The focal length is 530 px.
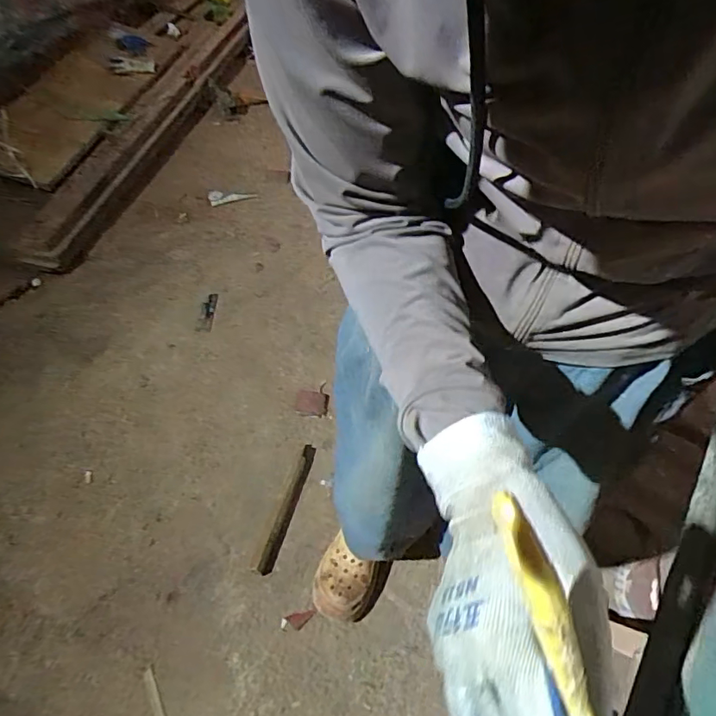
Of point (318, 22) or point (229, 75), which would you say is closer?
point (318, 22)

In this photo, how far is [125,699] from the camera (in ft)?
3.166

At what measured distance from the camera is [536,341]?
0.388 meters

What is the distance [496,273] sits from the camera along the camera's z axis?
36.6 centimetres

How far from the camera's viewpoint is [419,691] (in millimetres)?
1013

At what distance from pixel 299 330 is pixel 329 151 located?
1272 millimetres

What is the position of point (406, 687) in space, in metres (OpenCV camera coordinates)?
(0.093, 0.629, 1.017)

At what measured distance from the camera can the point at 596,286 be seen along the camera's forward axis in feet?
1.172

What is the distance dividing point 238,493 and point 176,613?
27.8 cm

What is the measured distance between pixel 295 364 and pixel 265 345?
11.8 centimetres

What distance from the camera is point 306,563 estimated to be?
1.128 meters

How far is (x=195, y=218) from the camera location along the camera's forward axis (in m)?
2.019

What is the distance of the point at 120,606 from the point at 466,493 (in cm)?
103.1

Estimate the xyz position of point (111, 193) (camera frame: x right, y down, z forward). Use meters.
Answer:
(-0.965, -0.644, 2.085)

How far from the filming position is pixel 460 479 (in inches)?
11.11

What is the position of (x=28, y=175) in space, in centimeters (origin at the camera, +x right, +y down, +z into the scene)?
(-131.5, -72.7, 212.1)

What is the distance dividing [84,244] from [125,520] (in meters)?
1.107

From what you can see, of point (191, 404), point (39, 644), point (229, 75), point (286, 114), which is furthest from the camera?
point (229, 75)

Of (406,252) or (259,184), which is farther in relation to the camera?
(259,184)

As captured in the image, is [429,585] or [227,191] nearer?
[429,585]

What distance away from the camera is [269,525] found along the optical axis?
1.154 meters

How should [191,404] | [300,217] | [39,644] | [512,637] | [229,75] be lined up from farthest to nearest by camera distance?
[229,75]
[300,217]
[191,404]
[39,644]
[512,637]

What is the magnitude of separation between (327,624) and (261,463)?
40.2 cm
